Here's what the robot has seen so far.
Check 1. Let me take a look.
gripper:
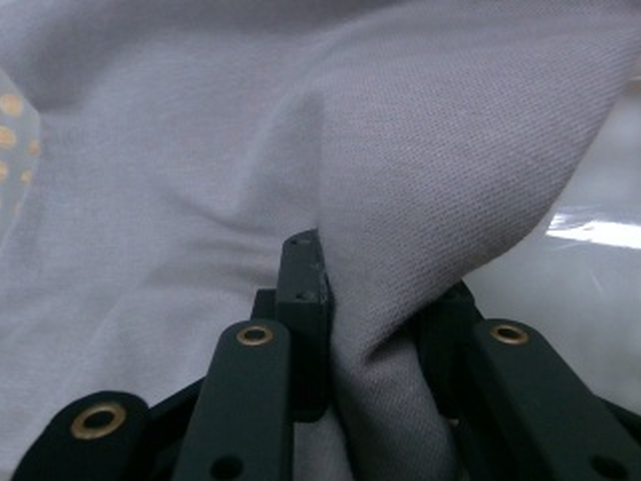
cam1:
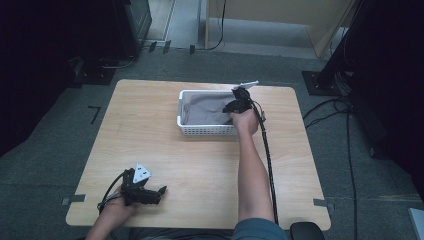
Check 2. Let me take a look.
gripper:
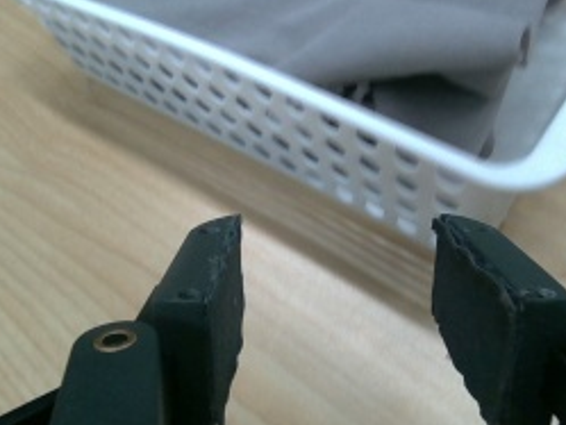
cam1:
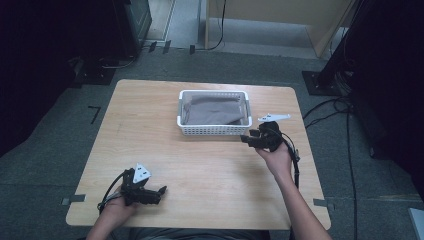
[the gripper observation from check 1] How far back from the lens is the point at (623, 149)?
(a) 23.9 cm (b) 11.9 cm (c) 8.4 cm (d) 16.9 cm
(b)
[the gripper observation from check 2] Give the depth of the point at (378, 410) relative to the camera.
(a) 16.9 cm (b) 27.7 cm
(a)
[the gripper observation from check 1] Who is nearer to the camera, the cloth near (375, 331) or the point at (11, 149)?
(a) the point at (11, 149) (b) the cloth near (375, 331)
(b)
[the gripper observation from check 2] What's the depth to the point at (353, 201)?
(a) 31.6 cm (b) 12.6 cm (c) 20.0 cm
(c)
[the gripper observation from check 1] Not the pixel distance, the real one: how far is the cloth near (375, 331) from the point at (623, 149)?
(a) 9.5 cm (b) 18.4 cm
(a)
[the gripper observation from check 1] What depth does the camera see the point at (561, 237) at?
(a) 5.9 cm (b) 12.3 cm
(b)
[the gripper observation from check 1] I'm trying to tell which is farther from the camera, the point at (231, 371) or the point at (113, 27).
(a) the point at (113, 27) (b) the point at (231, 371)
(a)
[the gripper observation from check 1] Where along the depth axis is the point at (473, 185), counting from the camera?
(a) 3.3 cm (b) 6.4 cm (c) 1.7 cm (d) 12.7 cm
(b)
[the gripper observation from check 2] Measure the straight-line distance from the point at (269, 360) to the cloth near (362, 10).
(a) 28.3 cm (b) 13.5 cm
(b)
